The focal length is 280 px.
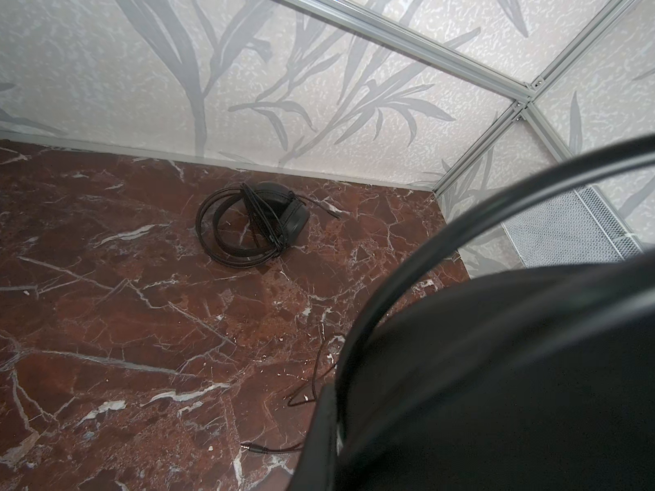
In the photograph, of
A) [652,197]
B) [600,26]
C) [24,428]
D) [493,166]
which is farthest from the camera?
[493,166]

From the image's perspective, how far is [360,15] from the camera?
1.642 feet

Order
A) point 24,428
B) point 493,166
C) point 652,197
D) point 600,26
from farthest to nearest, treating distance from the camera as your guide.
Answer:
1. point 493,166
2. point 600,26
3. point 652,197
4. point 24,428

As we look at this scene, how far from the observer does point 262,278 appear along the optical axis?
61.2 cm

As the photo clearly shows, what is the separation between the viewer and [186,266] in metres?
0.567

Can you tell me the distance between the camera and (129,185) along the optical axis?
60.2 centimetres

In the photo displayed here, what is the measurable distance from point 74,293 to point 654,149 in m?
0.651

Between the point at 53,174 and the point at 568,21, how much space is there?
1.131 meters

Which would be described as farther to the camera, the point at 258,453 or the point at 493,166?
the point at 493,166

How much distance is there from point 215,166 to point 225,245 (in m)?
0.230

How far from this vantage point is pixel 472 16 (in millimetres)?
553

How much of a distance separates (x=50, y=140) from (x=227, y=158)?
332 millimetres

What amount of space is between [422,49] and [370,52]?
0.361 ft

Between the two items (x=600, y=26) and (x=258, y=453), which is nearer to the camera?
(x=258, y=453)

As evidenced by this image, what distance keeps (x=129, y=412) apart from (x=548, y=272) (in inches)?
22.09

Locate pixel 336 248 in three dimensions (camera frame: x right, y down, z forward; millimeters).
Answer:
(26, 6, 720)

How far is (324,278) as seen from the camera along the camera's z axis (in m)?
0.664

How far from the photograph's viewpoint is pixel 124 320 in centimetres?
49.0

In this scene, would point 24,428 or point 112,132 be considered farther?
point 112,132

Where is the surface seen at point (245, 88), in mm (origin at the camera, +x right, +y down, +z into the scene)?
(-174, -313, 601)

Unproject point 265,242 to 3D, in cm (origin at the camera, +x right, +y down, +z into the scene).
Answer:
(-14.1, -0.7, 65.3)

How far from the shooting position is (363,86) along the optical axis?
0.648 meters

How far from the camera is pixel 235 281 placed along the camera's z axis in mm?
587
